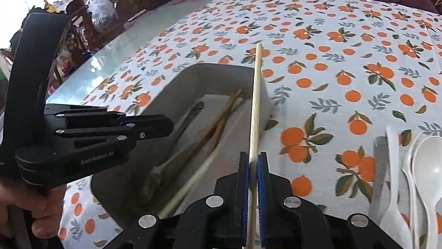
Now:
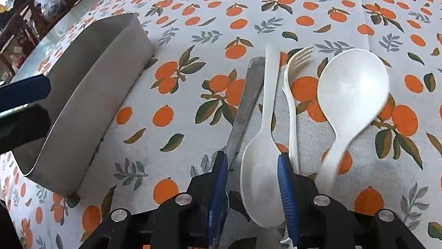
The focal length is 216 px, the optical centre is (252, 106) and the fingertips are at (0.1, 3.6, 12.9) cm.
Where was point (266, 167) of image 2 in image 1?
[404, 235]
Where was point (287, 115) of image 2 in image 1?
[407, 192]
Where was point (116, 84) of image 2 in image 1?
[246, 146]
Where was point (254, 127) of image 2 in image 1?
[385, 201]
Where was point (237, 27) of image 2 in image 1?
[352, 100]
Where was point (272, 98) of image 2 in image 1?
[396, 177]
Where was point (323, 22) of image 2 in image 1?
[420, 103]
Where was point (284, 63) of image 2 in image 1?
[401, 144]
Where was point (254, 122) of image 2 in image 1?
[383, 196]
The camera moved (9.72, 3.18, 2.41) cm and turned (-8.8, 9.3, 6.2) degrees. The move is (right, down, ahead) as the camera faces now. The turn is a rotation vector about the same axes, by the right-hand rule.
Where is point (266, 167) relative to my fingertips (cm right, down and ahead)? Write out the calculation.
In image 1: (404, 235)
Lens distortion: too large to triangulate
Depth by eye ~ 13.5 cm
Right of the camera = (x - centre x) * depth / focal length = (266 - 252) * 13.5 / 216 = 0.9 cm
Down from the camera = (y - centre y) * depth / focal length = (167 - 106) * 13.5 / 216 = 3.8 cm
Offset = (right, down, depth) - fingertips = (0.9, 3.8, 13.5) - (0.1, 3.6, 12.9) = (0.8, 0.2, 0.6) cm
Between the fingers? yes
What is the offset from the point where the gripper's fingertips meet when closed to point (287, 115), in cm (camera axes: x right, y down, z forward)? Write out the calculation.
In image 1: (407, 192)
Lens distortion: too large to triangulate
Depth by eye ~ 15.8 cm
Right of the camera = (x - centre x) * depth / focal length = (287 - 252) * 15.8 / 216 = 2.6 cm
Down from the camera = (y - centre y) * depth / focal length = (115 - 106) * 15.8 / 216 = 0.7 cm
Offset = (right, down, depth) - fingertips = (2.6, 0.7, 15.8) - (0.1, 3.6, 12.9) = (2.5, -2.9, 2.9) cm
Between the fingers? no
